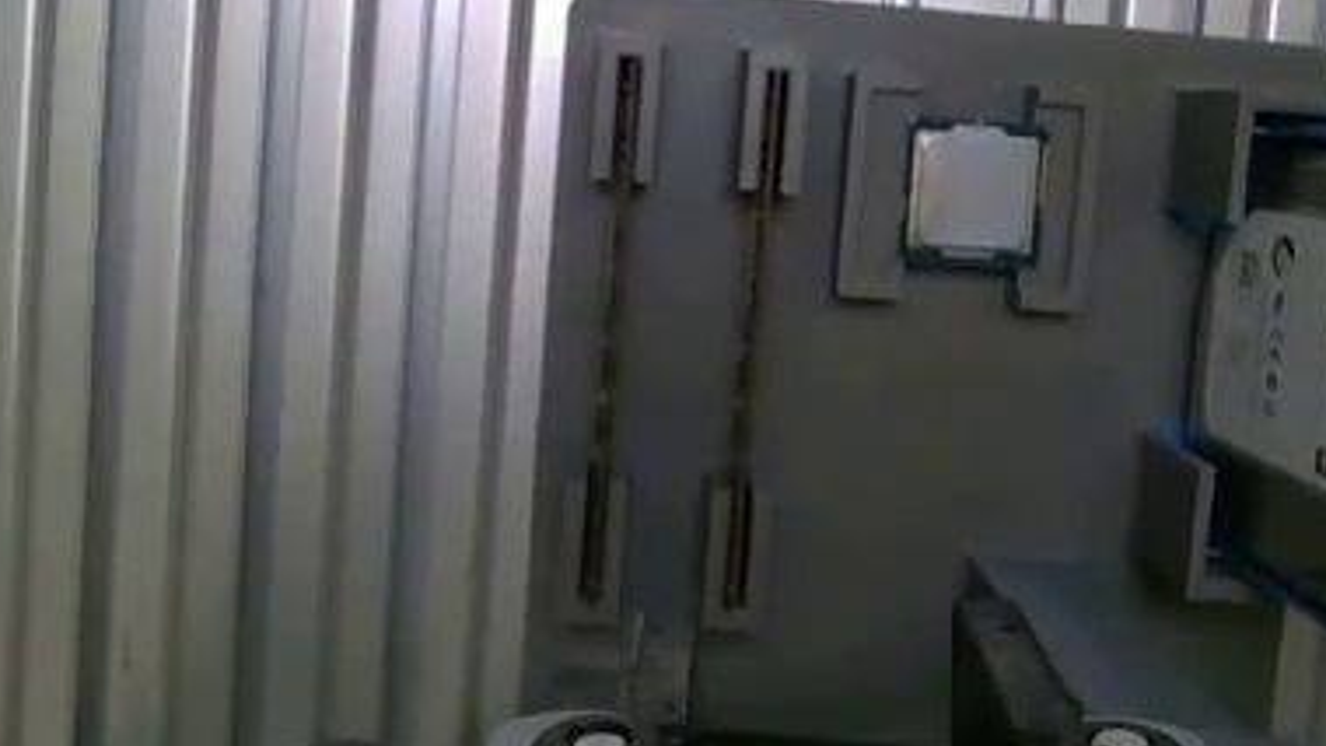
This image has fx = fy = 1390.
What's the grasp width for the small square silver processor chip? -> Approximately 1.3 inches.
